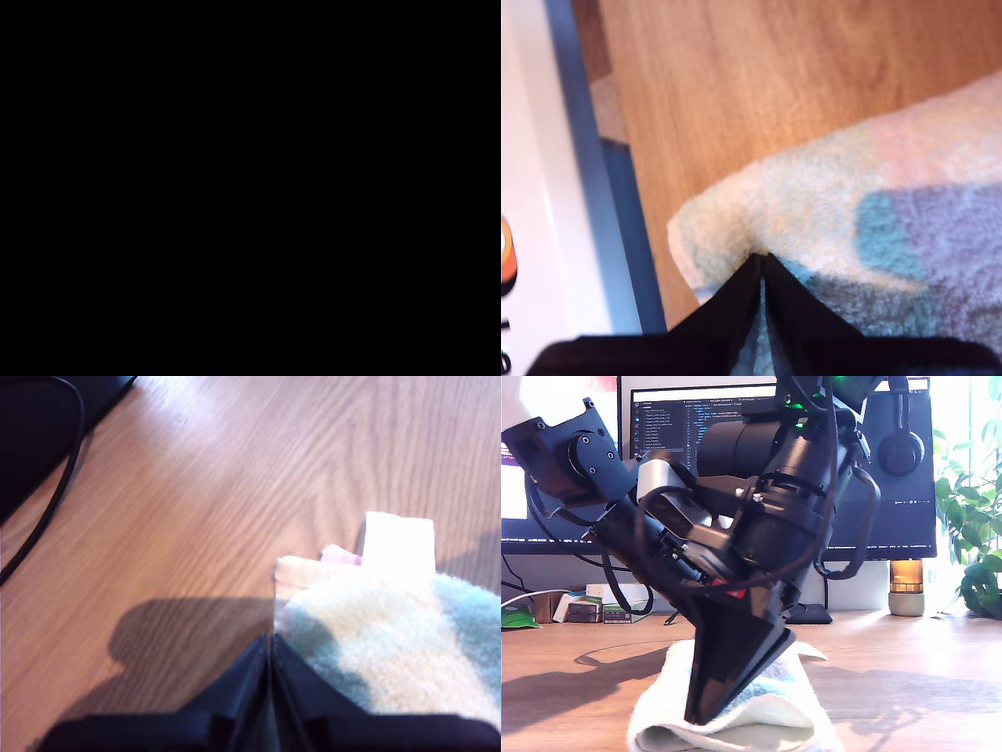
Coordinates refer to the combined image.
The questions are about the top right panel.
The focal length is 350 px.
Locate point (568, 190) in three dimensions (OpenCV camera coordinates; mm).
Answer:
(-95, 0, 178)

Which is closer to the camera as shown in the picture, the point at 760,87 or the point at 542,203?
the point at 760,87

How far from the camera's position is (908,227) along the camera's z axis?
115 millimetres

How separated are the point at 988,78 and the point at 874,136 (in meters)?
0.040

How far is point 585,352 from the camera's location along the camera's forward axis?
54 mm

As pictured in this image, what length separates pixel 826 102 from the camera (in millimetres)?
133

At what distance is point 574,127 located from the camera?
7.08 inches

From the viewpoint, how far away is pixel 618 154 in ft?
0.567

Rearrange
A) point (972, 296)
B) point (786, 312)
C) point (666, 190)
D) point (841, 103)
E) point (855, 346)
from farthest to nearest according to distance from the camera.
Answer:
1. point (666, 190)
2. point (841, 103)
3. point (972, 296)
4. point (786, 312)
5. point (855, 346)

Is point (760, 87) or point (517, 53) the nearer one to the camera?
point (760, 87)

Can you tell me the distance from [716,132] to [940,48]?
87mm

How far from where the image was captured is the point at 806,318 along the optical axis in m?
0.085

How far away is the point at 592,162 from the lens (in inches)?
7.08

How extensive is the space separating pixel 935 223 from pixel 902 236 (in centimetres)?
1.1

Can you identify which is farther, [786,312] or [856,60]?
[856,60]

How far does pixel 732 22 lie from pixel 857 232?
98mm

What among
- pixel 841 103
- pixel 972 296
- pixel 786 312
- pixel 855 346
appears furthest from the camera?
pixel 841 103

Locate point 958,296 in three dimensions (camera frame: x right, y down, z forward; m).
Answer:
(0.063, 0.033, 0.111)

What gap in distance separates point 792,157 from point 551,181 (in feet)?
0.416

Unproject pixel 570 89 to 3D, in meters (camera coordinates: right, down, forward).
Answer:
(-0.095, -0.051, 0.182)

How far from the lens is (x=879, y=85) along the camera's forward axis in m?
0.126

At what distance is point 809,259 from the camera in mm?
123

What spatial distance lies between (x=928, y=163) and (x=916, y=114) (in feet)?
0.057
